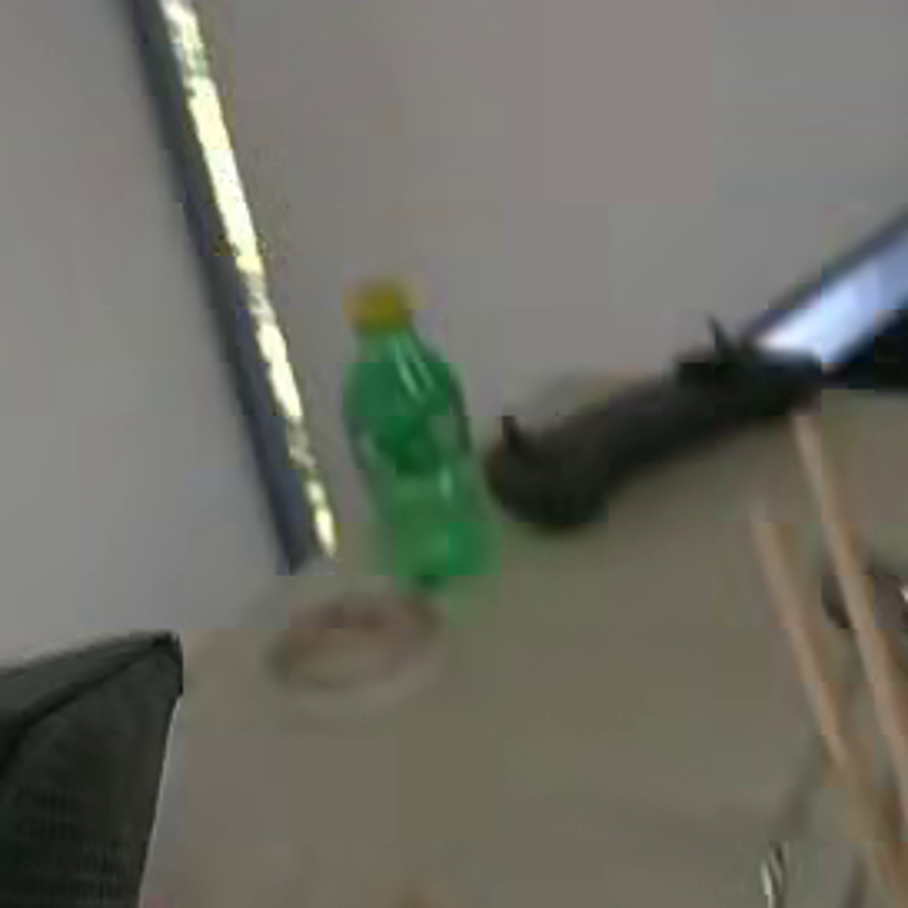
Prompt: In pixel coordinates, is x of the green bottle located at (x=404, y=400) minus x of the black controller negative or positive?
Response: negative

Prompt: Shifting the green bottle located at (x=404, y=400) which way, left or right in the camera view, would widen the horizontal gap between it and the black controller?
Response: left

